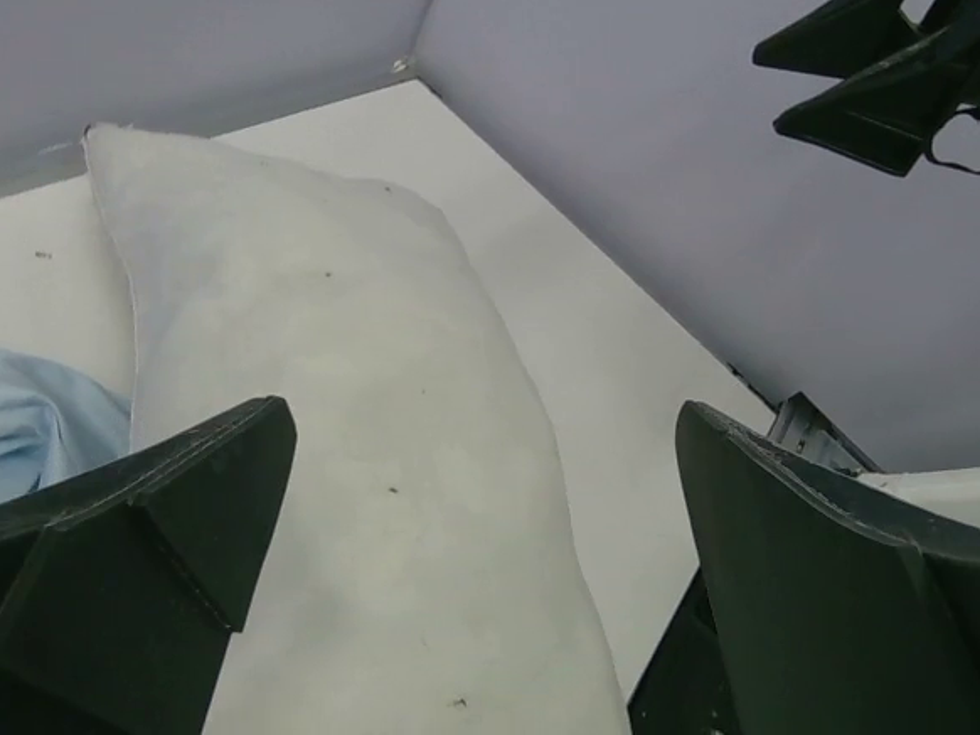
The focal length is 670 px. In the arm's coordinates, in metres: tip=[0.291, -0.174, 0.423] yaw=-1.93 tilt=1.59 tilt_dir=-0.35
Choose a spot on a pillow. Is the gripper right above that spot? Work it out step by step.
Pillow: at (421, 607)
Going straight down, the gripper lands at: (268, 670)
Gap right in the picture ≈ 0.071 m
Gap up in the picture ≈ 0.035 m
Picture right, in the arm's axes = (cos(yaw), sin(yaw)) = (cos(-1.93), sin(-1.93)) = (-0.352, -0.936)
Picture up, in the arm's axes = (-sin(yaw), cos(yaw)) = (0.936, -0.352)
Move = gap right · picture right + gap up · picture up = 0.071 · (-0.352, -0.936) + 0.035 · (0.936, -0.352) = (0.008, -0.079) m
Goal = tip + move = (0.291, -0.174) + (0.008, -0.079) = (0.299, -0.253) m
Length of the move = √(0.008² + (-0.079)²) = 0.079 m
Lined up (within 0.02 m)? 0.079 ≥ 0.02, so no
